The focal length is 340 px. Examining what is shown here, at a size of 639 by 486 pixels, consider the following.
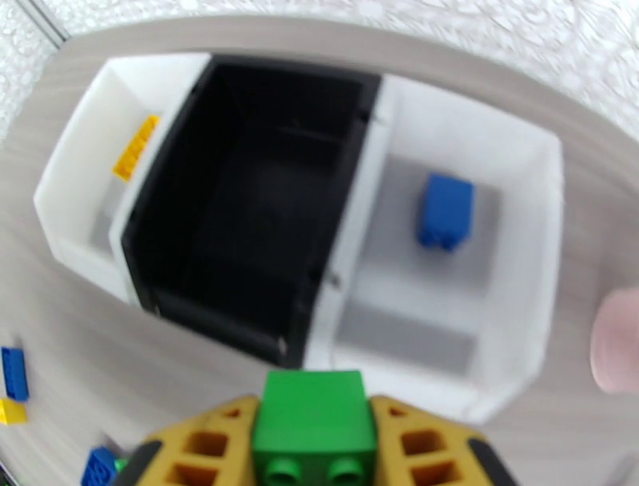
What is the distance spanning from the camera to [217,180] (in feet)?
0.812

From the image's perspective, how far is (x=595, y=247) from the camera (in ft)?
0.695

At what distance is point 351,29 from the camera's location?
0.289 meters

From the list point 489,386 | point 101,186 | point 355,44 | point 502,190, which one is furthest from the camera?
point 355,44

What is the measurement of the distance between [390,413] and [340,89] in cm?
17.8

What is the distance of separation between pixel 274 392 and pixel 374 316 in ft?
0.488

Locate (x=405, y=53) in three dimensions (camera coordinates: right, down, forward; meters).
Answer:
(0.086, -0.184, 0.274)

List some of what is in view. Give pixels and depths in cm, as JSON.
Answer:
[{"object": "green brick", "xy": [314, 416], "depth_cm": 7.3}, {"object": "black bin", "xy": [240, 200], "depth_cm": 24.9}]

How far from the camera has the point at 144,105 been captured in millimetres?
273

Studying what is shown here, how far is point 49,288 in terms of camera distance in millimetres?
257

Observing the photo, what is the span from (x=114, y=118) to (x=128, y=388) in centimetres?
24.0

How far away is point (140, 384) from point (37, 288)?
176 mm

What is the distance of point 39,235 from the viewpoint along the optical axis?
274 mm

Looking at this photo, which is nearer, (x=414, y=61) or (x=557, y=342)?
(x=557, y=342)

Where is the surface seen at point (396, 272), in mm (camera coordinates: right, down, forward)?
(55, 18, 227)

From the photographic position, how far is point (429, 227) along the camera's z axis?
0.197 m

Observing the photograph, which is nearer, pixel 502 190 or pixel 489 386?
pixel 489 386

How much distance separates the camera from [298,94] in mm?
207
